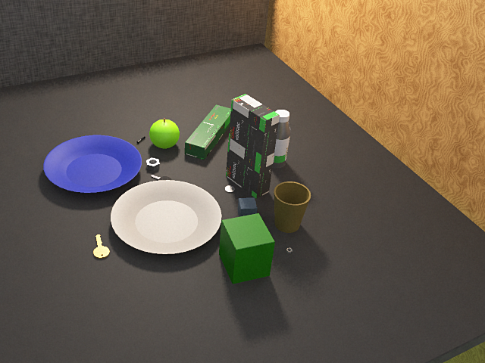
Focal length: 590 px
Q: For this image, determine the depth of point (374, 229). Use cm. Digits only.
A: 115.7
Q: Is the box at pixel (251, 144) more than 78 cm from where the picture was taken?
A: yes
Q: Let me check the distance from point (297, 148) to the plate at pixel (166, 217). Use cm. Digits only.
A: 38.0
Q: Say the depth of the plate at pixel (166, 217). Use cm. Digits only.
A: 113.1
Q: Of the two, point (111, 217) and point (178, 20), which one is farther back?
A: point (178, 20)
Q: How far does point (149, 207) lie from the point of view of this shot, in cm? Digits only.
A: 115.0
